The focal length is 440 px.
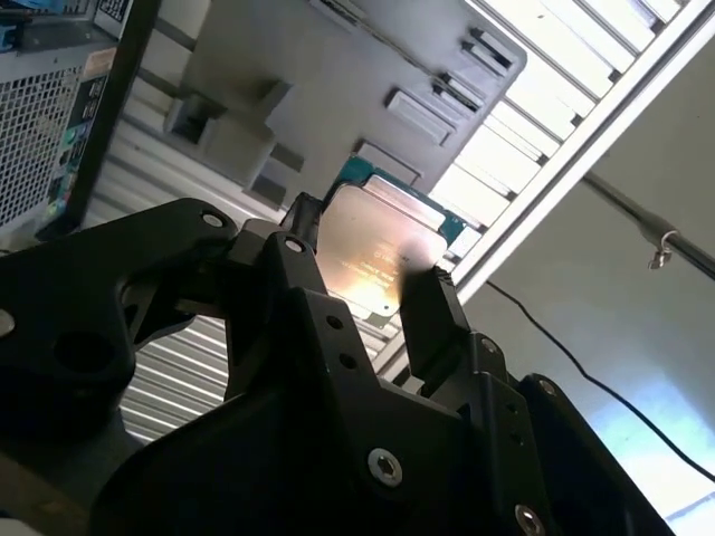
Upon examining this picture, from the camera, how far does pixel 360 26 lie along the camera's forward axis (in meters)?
0.314

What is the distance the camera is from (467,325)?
5.07 inches

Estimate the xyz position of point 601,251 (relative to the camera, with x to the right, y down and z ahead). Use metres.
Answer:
(0.789, -0.049, 1.415)

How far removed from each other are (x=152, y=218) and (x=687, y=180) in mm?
1587

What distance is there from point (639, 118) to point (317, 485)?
4.701ft

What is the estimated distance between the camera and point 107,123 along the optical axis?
1.121 feet

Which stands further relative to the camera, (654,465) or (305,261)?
(654,465)

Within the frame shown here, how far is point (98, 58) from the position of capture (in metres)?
0.294

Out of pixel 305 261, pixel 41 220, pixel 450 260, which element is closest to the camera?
pixel 305 261

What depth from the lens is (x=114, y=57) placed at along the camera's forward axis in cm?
31.5

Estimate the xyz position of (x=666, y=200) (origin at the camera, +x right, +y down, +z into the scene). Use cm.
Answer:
(93.4, -20.1, 131.9)

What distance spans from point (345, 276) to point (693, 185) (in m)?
1.542

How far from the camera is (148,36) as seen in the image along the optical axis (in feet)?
1.049

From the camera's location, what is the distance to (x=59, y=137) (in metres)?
0.300

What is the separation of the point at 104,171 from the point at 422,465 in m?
0.401

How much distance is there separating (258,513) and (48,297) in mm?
44

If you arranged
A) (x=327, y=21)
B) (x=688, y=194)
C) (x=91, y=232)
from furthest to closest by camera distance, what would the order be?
(x=688, y=194)
(x=327, y=21)
(x=91, y=232)

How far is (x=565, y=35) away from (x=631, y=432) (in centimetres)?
205.7

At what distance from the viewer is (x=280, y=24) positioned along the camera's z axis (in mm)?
319

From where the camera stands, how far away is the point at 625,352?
164.8 centimetres

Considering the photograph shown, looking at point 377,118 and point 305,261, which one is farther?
point 377,118

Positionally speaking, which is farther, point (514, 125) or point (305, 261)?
point (514, 125)

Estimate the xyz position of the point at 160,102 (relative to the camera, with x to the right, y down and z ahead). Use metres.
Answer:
(-0.157, -0.132, 0.351)
